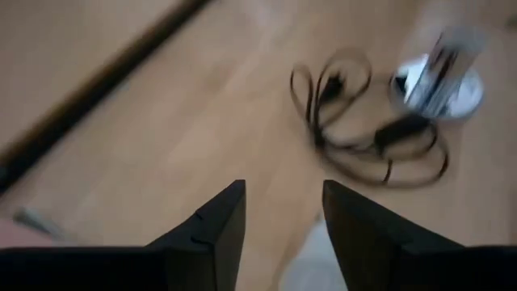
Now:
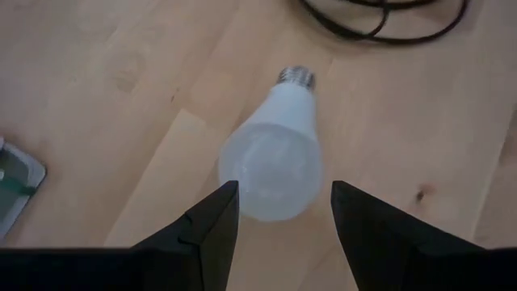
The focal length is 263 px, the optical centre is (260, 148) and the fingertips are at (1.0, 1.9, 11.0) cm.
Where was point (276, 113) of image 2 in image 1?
[316, 246]
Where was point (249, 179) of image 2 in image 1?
out of view
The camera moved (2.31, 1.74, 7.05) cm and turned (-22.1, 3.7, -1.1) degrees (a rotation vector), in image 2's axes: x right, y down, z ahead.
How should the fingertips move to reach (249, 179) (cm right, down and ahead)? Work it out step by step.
Same point in image 1: out of view, so can't triangulate
Estimated depth: about 12.1 cm
Right of the camera = (x - centre x) * depth / focal length = (249 - 260) * 12.1 / 263 = -0.5 cm
Down from the camera = (y - centre y) * depth / focal length = (179 - 148) * 12.1 / 263 = 1.4 cm
Offset = (right, down, depth) - fingertips = (-0.5, 1.4, 12.1) - (1.0, 1.9, 11.0) = (-1.5, -0.5, 1.1) cm
Would the fingertips close on that exact spot? maybe
